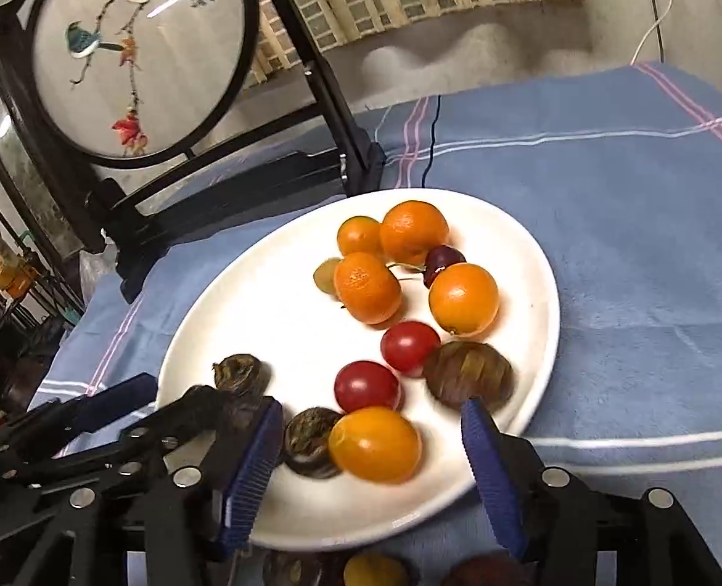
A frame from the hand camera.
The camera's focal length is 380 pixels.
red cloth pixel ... Red cloth not found
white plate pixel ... (x=526, y=282)
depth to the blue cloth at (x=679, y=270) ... 17 cm
